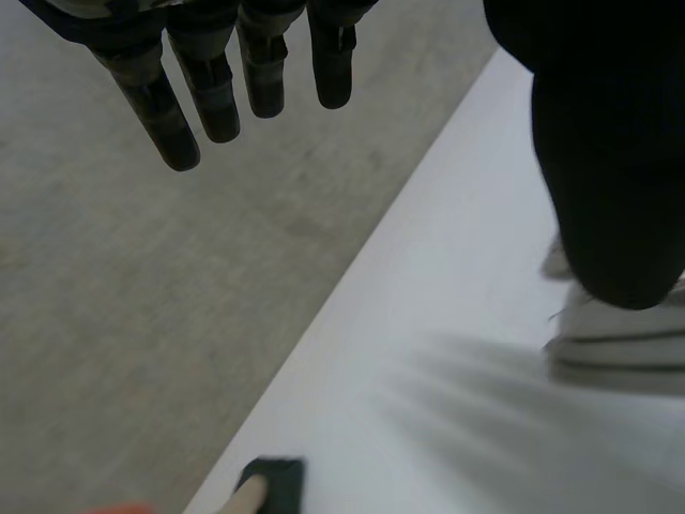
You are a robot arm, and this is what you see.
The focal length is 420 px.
Query: depth from camera for pixel column 518, row 95
Answer in inches. No need to be exact.
Result: 22 inches from the camera.
Query: 60 inches — is pixel column 291, row 261 closer than that to the camera? Write 1 for yes and 0 for no.
Result: 1
Query: Tell me the distance from the viewpoint to pixel column 585, row 458. Answer in inches. No need to be exact.
Result: Estimated at 8 inches.
Query: What's the depth of pixel column 49, row 446 in this frame? Answer in inches. No need to be exact.
Result: Close to 22 inches.
Query: Please report the distance between the lens and pixel column 435, row 32. Answer in inches. No need to be exact.
Result: 31 inches, roughly.
Query: distance from camera to pixel column 119, row 92? Answer in inches. No need to be exact.
Result: Pixel column 119, row 92 sits about 23 inches away.
